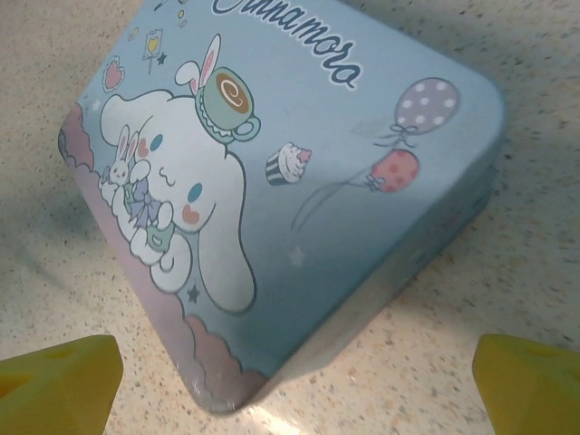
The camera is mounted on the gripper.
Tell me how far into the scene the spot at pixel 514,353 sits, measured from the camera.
Approximately 7.8cm.
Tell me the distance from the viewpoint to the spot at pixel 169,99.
Approximately 14.9cm.
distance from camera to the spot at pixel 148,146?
Approximately 15.0cm.
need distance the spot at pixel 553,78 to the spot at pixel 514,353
Approximately 13.2cm.
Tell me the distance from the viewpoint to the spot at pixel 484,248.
Approximately 15.0cm.
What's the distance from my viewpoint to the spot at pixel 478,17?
Approximately 17.1cm.
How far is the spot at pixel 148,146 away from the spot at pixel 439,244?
Approximately 12.7cm.
